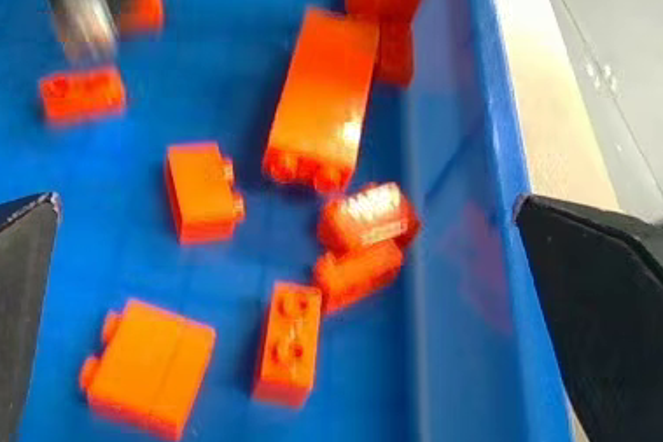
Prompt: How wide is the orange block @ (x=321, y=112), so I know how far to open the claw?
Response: 29 millimeters wide.

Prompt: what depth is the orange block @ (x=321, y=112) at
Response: Estimated at 240 millimeters.

